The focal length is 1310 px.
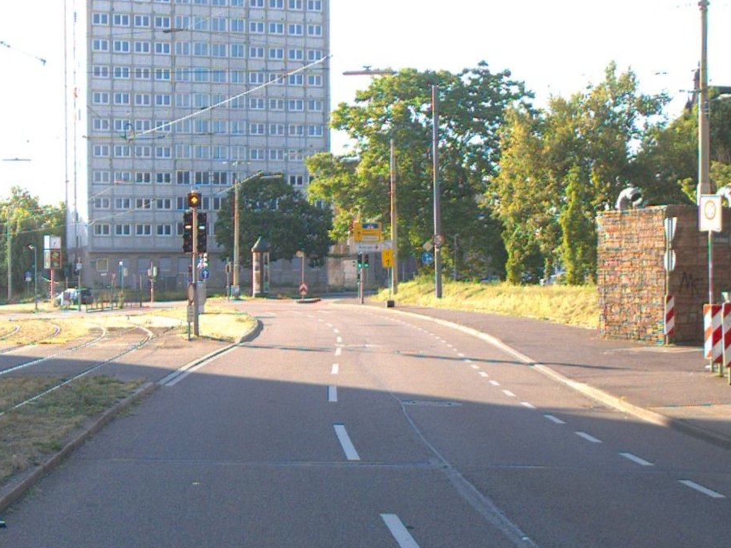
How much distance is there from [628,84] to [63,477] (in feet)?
212

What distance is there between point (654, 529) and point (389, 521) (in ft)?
6.11

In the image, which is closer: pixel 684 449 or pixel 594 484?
pixel 594 484

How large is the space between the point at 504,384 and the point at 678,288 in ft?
45.4

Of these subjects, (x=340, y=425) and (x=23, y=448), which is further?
(x=340, y=425)

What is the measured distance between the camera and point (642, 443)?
15.1 metres

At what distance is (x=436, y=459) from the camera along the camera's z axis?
13.0m

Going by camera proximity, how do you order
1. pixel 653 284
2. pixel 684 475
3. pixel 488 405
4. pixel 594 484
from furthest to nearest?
pixel 653 284 → pixel 488 405 → pixel 684 475 → pixel 594 484

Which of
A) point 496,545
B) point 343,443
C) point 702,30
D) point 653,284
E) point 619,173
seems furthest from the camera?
point 619,173

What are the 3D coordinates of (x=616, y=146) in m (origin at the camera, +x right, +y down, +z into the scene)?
(13.27, -6.48, 71.33)

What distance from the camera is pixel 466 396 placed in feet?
67.8

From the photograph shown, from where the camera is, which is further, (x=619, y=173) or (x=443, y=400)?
(x=619, y=173)

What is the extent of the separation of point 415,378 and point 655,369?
5.66 meters

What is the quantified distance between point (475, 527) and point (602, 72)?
66918 mm

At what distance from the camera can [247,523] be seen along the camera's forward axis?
30.0 ft

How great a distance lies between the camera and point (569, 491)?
438 inches

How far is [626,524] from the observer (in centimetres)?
953

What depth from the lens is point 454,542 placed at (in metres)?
8.61

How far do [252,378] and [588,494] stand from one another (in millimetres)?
13021

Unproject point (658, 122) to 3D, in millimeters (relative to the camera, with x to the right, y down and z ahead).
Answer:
(16259, -8015, 74886)

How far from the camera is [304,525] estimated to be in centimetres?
917

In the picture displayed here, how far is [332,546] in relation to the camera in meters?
8.36

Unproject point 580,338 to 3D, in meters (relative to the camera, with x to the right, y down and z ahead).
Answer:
(6.14, 1.78, 38.32)
